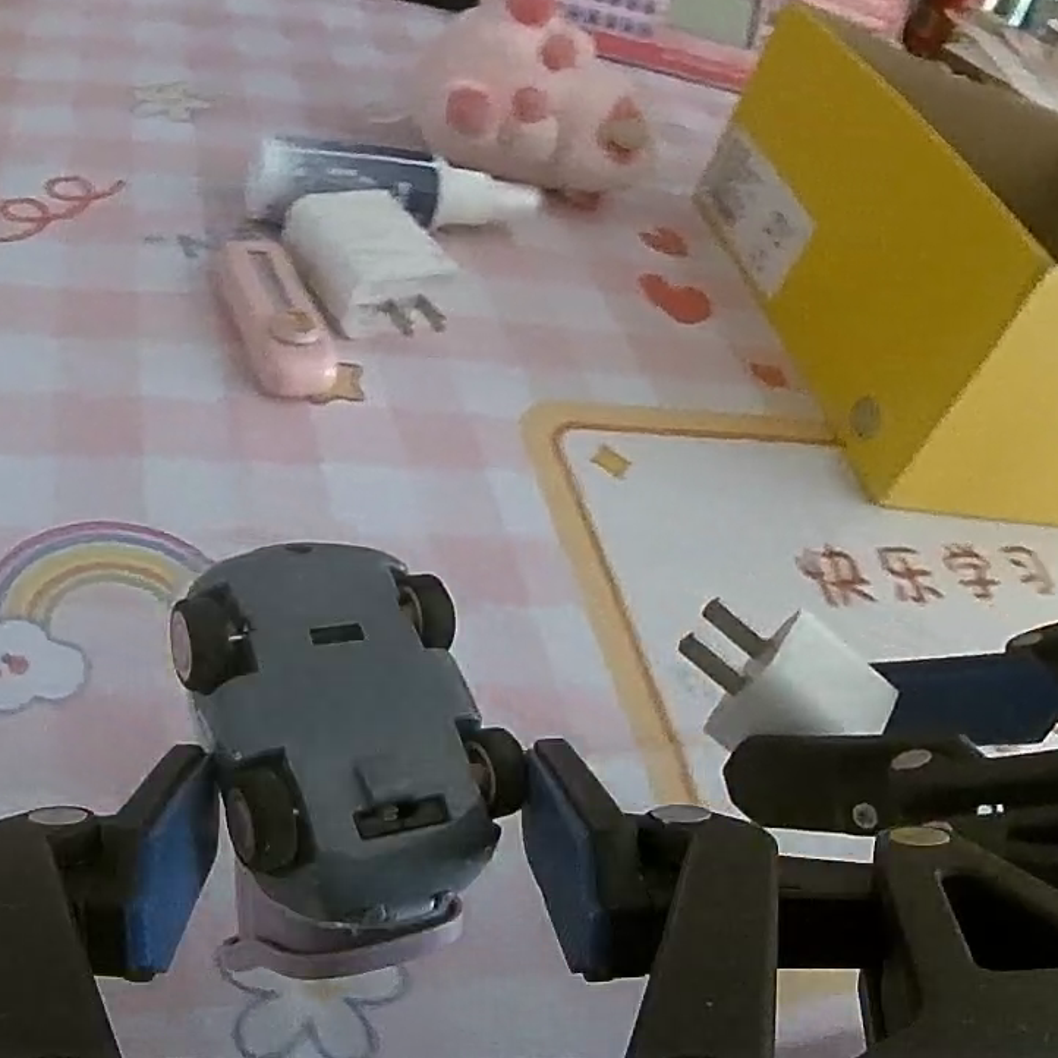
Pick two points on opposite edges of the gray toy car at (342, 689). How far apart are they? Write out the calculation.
True size ≈ 5.8 cm
Edge pixels: (295, 544), (419, 923)
Size in the image = √((419 - 295)² + (923 - 544)²) = 399 px
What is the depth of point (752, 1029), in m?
0.066
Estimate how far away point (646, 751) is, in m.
0.281
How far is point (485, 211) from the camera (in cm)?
42.3
